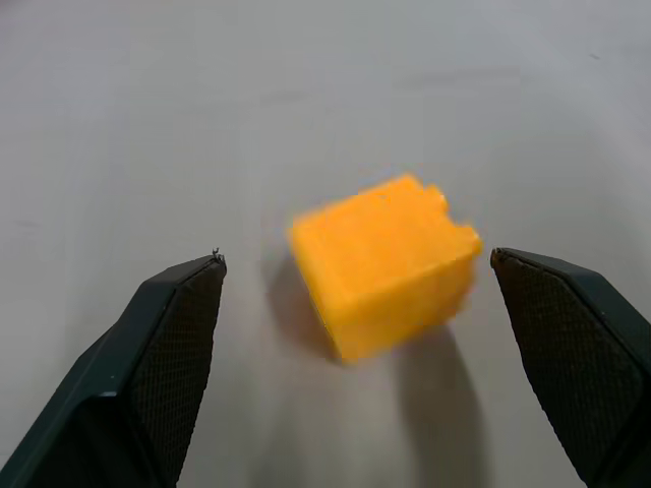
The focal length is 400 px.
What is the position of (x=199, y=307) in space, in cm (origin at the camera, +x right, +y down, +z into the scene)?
(-2.6, 1.3, 8.3)

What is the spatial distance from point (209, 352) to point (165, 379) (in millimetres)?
22

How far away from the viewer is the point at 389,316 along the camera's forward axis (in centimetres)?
10.4

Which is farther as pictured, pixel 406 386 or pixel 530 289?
pixel 406 386

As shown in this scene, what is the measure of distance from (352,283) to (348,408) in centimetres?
3.9

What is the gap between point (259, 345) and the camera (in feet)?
0.39

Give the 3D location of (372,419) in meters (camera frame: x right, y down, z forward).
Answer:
(0.013, 0.047, 0.109)

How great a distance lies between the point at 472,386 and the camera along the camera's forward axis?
0.11 metres

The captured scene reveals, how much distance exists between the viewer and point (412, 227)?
10.5 cm

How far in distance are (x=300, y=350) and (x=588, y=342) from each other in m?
0.08

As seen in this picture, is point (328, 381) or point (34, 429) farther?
point (328, 381)

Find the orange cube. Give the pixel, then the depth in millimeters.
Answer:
(383,264), 99 millimeters

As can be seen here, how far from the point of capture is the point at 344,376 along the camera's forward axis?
0.12 metres

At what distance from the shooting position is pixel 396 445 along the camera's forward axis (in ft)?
0.34

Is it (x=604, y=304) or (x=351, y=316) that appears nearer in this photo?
(x=604, y=304)

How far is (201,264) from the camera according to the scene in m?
0.09

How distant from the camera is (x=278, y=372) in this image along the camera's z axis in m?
0.12
